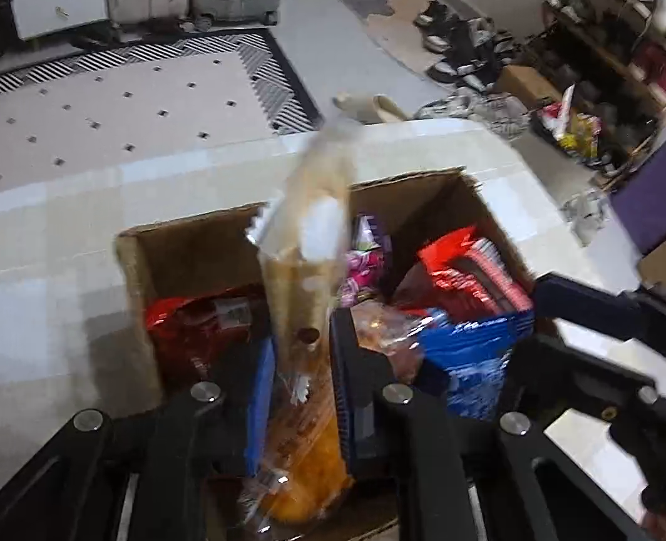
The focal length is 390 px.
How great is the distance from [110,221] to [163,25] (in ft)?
5.264

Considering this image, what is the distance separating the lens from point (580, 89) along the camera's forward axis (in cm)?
142.8

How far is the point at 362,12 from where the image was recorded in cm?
186.4

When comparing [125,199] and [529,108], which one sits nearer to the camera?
[125,199]

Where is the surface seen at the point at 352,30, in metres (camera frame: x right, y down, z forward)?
(0.117, -1.238, 1.702)

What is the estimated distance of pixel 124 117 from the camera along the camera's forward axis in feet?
3.536

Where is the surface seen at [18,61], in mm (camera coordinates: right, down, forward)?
(-1436, -905, 1091)

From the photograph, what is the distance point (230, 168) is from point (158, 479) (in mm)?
318

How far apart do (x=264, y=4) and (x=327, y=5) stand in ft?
1.885

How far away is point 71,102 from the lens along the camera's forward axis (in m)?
1.063

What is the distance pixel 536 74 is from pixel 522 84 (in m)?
0.218

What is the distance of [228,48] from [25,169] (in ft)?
3.191

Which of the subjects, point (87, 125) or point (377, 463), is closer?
point (377, 463)

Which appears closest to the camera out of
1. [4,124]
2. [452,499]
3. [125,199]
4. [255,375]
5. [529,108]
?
[452,499]

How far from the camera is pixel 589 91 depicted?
1.402 metres

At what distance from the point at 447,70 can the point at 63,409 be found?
197.6 centimetres

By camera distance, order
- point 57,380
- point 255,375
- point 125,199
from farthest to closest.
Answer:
point 125,199, point 57,380, point 255,375

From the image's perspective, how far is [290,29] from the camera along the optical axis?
1.586 m

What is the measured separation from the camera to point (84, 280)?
250mm

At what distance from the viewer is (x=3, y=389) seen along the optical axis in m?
0.193

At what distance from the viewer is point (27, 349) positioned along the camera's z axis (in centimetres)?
21.3

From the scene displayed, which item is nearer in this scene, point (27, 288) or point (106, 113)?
point (27, 288)

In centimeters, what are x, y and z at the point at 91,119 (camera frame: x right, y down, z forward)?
(-83.1, -49.9, 104.3)
